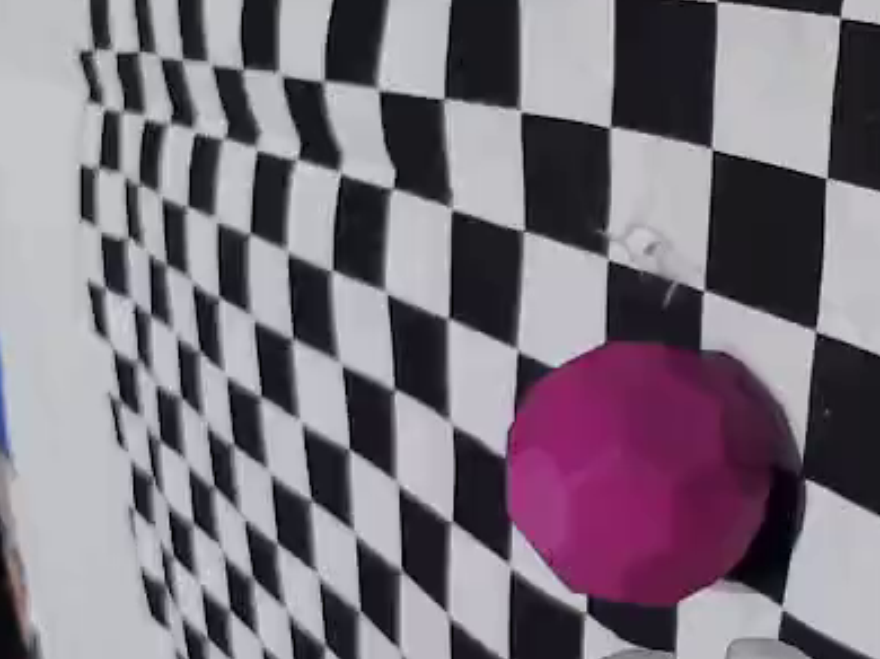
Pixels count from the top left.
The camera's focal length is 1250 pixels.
Prompt: Could you tell me the width of the ball (cm)? Reply in plain English.
Response: Somewhere near 3.9 centimeters.

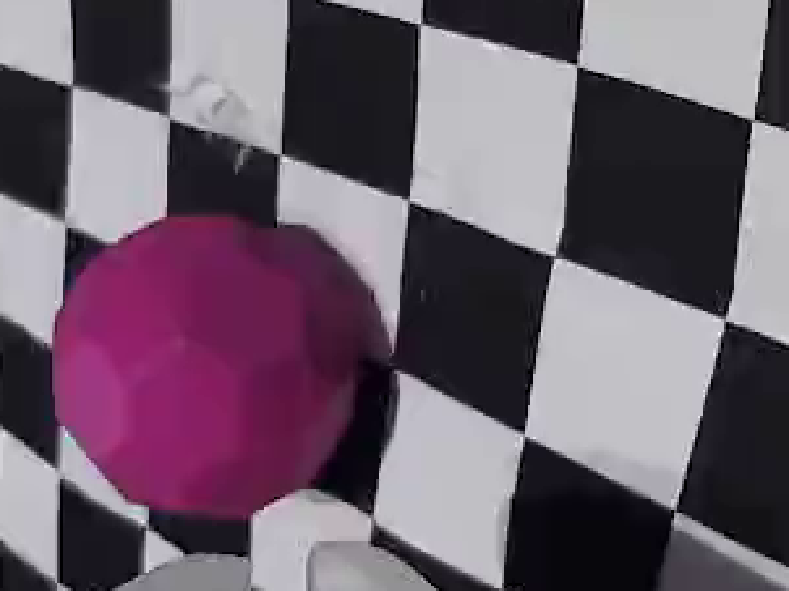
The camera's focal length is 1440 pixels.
Prompt: Could you tell me the width of the pink ball (cm)? Reply in plain English.
Response: Somewhere near 3.9 centimeters.

